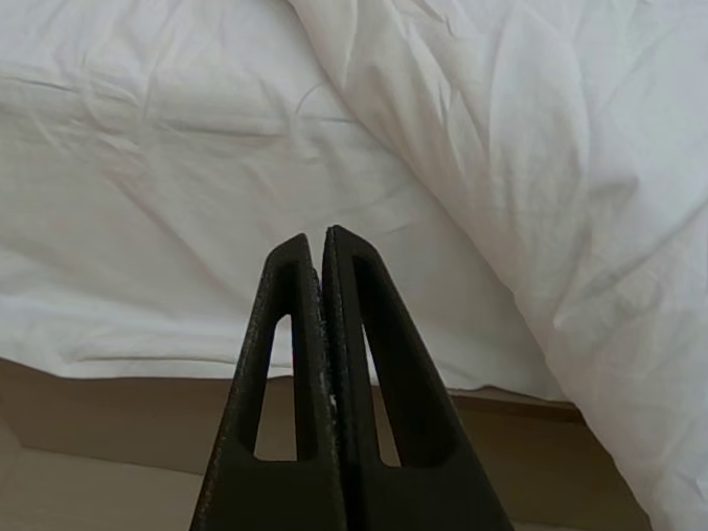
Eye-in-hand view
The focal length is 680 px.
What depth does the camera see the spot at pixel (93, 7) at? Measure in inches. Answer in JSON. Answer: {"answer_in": 19}
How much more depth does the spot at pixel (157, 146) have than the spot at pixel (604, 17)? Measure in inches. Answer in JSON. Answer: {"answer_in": 3}
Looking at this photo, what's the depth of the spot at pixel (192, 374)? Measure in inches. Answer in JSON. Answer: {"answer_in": 22}
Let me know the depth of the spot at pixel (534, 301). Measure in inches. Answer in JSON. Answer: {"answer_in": 17}
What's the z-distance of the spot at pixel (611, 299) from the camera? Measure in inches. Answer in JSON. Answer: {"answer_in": 15}
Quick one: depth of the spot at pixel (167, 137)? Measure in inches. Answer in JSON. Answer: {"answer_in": 19}
